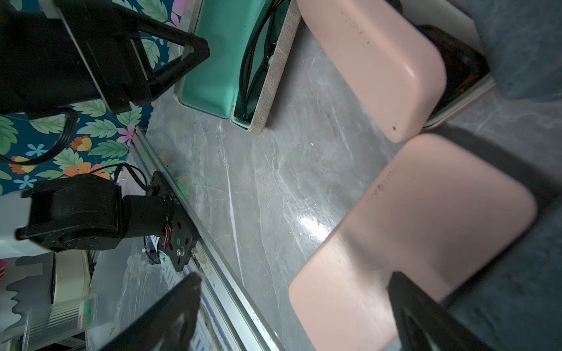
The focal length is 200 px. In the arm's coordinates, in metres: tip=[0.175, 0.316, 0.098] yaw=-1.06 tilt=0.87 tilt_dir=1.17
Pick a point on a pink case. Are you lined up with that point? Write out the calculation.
Pink case: pixel (442, 211)
Where the gripper would land if it went straight down: (337, 260)
Error right in the image: about 0.064 m
Error up in the image: about 0.032 m
Image right, in the arm's axes = (cos(yaw), sin(yaw)) = (cos(-1.06), sin(-1.06)) = (0.489, -0.872)
Image up, in the arm's axes = (-sin(yaw), cos(yaw)) = (0.872, 0.489)
Move = error right * image right + error up * image up = 0.064 * (0.489, -0.872) + 0.032 * (0.872, 0.489) = (0.059, -0.040) m
New position = tip + move = (0.175, 0.316) + (0.059, -0.040) = (0.234, 0.276) m
Length of the move = sqrt(0.059^2 + (-0.040)^2) = 0.071 m
Lined up (within 0.02 m)? 0.071 >= 0.02, so no
